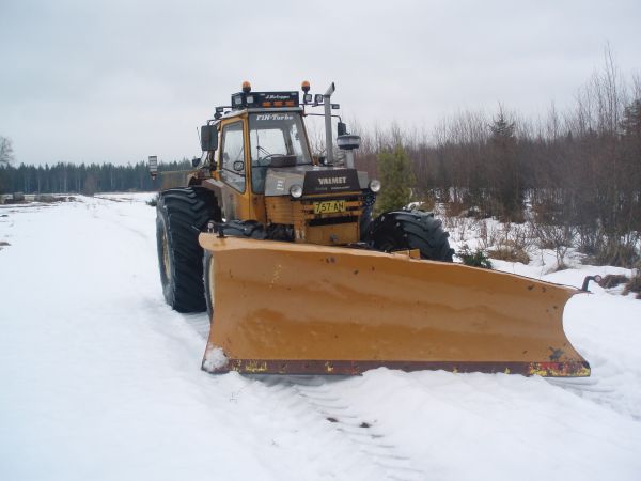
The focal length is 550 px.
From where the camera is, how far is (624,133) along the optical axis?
9734mm

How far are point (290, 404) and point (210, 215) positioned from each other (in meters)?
3.04

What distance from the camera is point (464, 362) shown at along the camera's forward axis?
4.11 m

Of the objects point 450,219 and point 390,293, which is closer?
point 390,293

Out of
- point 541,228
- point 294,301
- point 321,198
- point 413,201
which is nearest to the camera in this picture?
point 294,301

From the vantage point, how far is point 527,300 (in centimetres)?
421

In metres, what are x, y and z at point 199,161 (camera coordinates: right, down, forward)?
(-1.76, -1.14, 8.00)

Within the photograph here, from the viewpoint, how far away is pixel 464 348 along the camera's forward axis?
163 inches

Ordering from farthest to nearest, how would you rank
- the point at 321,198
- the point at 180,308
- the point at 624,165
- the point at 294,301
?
the point at 624,165
the point at 180,308
the point at 321,198
the point at 294,301

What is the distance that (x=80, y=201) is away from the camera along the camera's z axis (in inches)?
1892

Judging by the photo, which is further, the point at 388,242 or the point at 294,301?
the point at 388,242

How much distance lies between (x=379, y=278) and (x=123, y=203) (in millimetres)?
39560

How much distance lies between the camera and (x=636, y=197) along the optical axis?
9117 mm

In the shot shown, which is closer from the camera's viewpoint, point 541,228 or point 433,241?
point 433,241

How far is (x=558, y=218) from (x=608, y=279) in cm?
306

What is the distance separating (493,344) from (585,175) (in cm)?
680

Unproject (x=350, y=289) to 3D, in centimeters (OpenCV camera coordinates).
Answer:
(23, 36, 409)

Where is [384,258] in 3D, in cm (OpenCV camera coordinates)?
(47, 13, 407)

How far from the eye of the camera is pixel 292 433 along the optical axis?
3.40 m

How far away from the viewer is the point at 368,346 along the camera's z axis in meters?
4.08

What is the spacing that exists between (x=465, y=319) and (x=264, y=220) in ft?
8.14

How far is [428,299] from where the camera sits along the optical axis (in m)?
4.14

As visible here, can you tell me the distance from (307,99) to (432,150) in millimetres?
14219
